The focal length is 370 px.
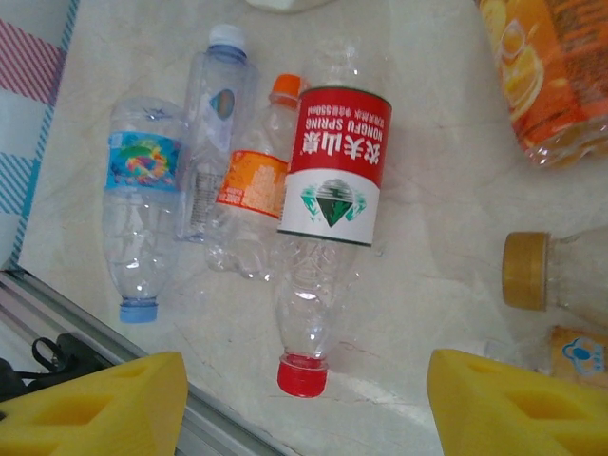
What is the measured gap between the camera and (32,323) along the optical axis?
489 millimetres

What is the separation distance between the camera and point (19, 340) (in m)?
0.502

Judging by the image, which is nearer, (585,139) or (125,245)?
(585,139)

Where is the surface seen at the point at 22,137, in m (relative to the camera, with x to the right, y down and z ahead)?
(-0.413, -0.137, 0.551)

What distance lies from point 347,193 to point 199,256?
18.5 centimetres

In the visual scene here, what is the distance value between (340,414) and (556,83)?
0.235 m

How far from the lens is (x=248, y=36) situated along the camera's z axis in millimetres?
346

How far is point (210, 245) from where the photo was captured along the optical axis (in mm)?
276

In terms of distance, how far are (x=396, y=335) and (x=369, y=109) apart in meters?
0.146

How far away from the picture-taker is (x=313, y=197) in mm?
219

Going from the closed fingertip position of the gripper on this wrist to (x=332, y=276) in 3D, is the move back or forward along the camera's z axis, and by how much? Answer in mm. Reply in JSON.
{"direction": "forward", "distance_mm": 134}

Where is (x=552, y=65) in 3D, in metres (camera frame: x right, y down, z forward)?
(0.114, -0.074, 0.166)

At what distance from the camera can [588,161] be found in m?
0.204

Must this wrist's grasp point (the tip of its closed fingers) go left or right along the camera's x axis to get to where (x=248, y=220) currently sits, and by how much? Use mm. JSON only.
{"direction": "left", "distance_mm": 36}

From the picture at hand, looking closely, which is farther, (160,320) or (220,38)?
(160,320)

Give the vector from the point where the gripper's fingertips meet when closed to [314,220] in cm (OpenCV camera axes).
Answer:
(0.7, -4.0, 12.5)

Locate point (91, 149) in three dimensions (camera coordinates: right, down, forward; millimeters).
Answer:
(-260, -100, 463)

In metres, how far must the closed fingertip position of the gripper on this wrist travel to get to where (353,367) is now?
0.183

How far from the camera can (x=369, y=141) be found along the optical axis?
22.1 centimetres

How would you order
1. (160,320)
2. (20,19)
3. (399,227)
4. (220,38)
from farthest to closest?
(20,19)
(160,320)
(220,38)
(399,227)

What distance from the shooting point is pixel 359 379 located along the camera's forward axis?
258 mm

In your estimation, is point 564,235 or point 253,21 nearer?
point 564,235

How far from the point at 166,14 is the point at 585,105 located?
16.40 inches

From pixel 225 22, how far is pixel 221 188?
200mm

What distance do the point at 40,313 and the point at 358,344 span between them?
0.440 metres

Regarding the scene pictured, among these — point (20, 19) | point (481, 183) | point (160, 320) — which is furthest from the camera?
point (20, 19)

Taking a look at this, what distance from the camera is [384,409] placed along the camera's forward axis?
0.811 ft
